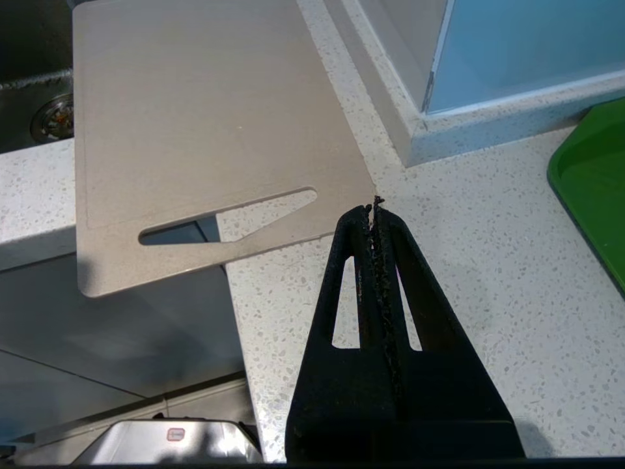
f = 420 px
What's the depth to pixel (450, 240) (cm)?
32.7 cm
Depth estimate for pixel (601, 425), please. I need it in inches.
10.3 in
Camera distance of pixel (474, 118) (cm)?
33.3 cm
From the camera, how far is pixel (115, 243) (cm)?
34.3 cm
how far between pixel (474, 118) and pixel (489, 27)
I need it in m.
0.079 m
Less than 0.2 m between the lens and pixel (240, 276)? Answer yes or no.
no
